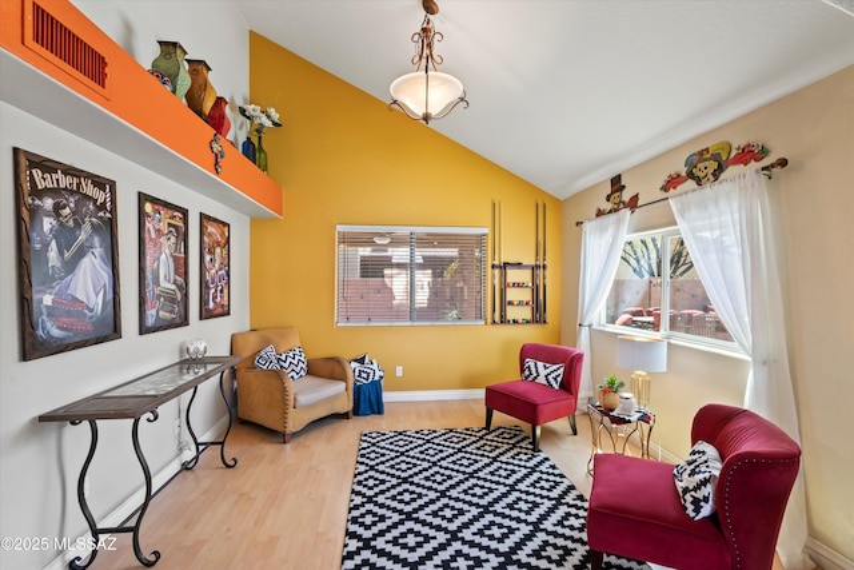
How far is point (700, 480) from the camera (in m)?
1.629
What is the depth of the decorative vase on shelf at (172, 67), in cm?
228.5
